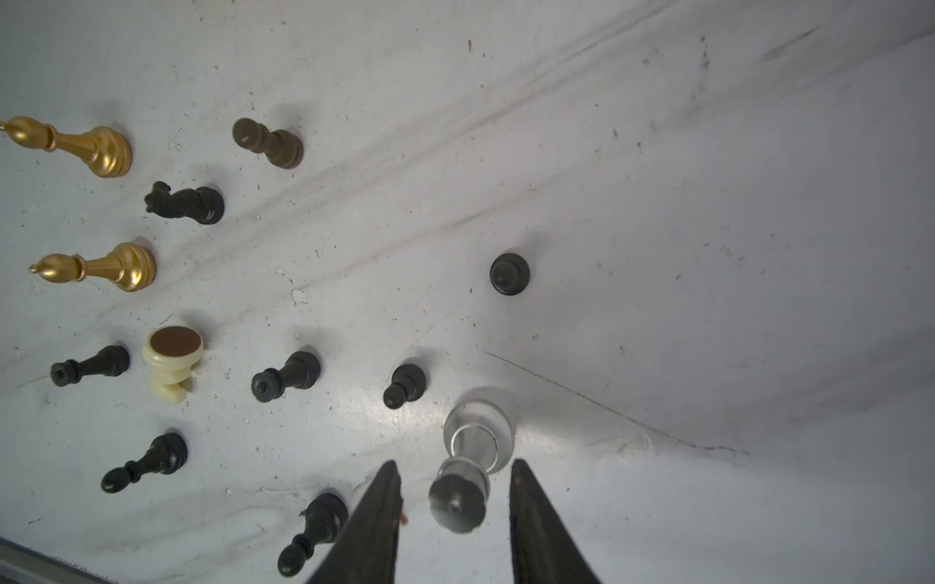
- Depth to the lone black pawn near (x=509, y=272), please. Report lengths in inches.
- 5.0 in.
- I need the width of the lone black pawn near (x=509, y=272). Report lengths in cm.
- 1.6 cm.
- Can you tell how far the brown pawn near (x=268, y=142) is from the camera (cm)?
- 13.8 cm.
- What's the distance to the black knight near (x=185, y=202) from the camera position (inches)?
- 6.0 in.
